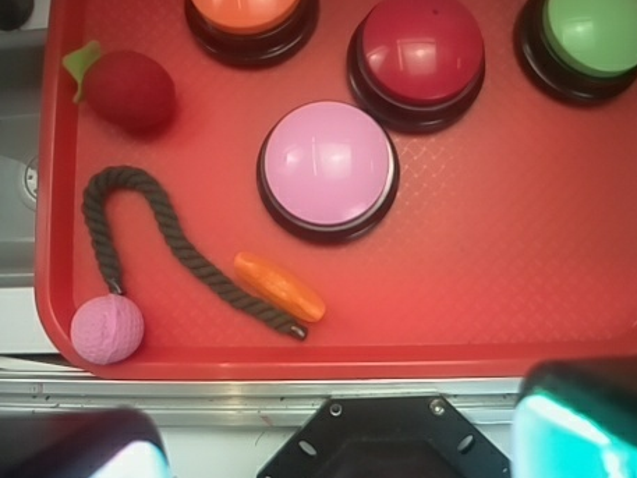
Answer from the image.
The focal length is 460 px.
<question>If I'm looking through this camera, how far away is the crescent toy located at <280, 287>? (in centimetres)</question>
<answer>26 centimetres</answer>
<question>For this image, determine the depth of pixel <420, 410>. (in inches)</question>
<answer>10 inches</answer>
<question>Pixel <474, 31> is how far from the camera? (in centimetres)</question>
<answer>27 centimetres</answer>
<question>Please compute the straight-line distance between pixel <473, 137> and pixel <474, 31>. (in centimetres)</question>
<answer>6 centimetres</answer>
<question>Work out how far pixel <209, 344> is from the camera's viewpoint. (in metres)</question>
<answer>0.28 metres</answer>
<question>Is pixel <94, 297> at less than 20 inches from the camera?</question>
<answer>Yes</answer>
